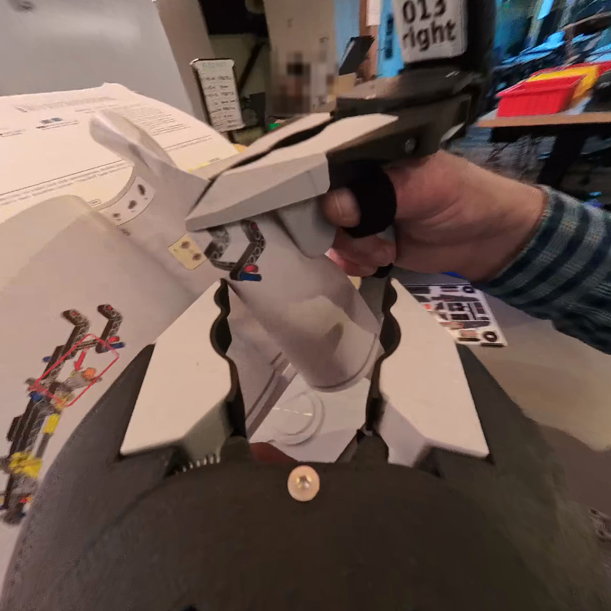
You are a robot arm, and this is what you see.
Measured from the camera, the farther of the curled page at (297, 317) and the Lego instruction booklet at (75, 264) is the Lego instruction booklet.
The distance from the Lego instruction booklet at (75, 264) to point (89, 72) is 455.7 centimeters.
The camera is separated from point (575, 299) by 17.7 centimeters.
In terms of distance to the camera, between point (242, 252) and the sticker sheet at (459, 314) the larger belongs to the sticker sheet at (459, 314).
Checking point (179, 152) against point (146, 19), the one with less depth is point (179, 152).
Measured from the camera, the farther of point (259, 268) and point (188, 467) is point (259, 268).
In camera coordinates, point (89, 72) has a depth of 298.9 centimeters.
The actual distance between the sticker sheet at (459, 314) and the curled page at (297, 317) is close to 43.2 centimeters.
